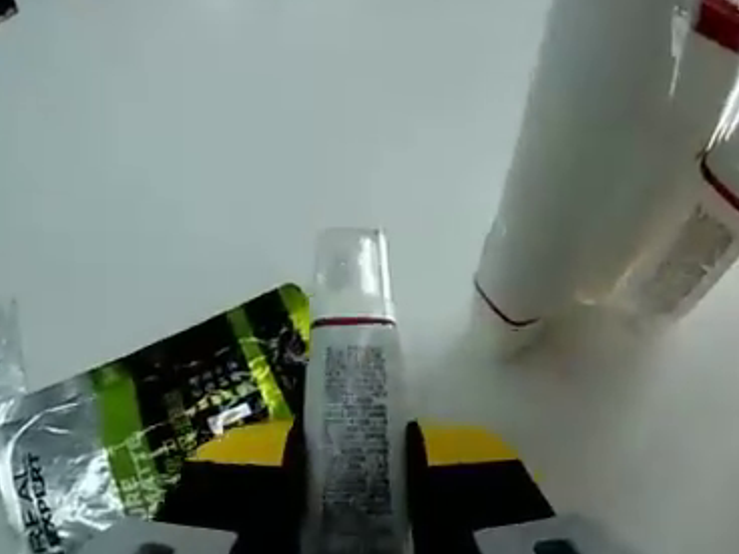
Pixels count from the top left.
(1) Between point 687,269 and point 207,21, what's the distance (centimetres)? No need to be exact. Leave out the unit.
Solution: 42
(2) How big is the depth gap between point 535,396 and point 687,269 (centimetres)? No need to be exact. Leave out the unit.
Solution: 3
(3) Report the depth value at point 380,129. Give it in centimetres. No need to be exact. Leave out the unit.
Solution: 23
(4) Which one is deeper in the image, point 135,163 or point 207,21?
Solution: point 207,21
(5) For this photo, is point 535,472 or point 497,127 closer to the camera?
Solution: point 535,472
